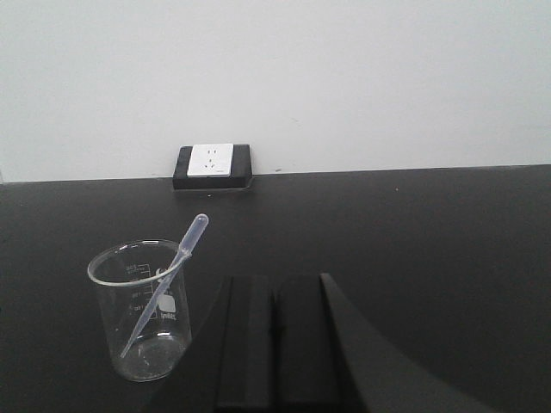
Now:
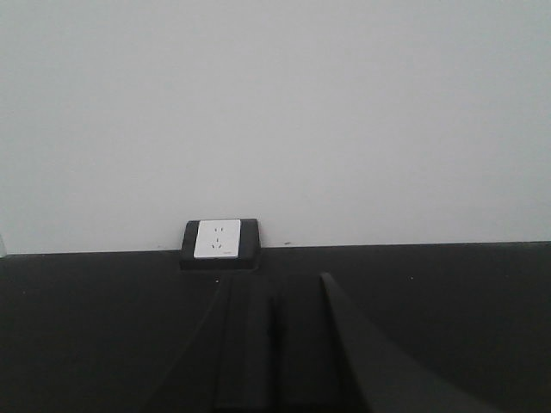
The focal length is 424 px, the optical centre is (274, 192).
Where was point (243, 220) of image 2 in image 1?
[235, 145]
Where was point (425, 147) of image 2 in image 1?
[412, 69]
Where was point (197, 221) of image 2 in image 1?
[191, 146]
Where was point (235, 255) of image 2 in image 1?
[227, 173]
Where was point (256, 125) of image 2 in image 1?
[248, 46]
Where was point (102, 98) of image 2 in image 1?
[100, 19]
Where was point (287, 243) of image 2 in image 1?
[278, 170]
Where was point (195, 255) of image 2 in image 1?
[189, 174]
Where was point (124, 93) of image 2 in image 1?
[121, 13]
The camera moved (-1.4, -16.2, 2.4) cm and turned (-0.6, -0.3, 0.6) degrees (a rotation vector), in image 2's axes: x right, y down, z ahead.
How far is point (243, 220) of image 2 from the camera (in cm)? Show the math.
In image 1: (235, 145)
Lens distortion: small
Corrected for the turn = (235, 145) rotated by (0.6, 0.3, -0.6) degrees = (237, 141)
Disparity in y = 141 - 220 = -79 px
Pixels from centre = 141 - 192 = -51 px
Depth = (focal length × move down - pixels from centre × move ahead) / disparity = (424 × (-16.2) - (-51) × 2.4) / (-79) = (-6868.8 - (-122.4)) / (-79) = -6746.4 / (-79) = 85.4 cm
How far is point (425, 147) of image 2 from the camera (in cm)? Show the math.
In image 1: (412, 69)
Lens distortion: small
Corrected for the turn = (412, 69) rotated by (0.6, 0.3, -0.6) degrees = (414, 62)
Disparity in y = 62 - 147 = -85 px
Pixels from centre = 62 - 192 = -130 px
Depth = (focal length × move down - pixels from centre × move ahead) / disparity = (424 × (-16.2) - (-130) × 2.4) / (-85) = (-6868.8 - (-312)) / (-85) = -6556.8 / (-85) = 77.1 cm
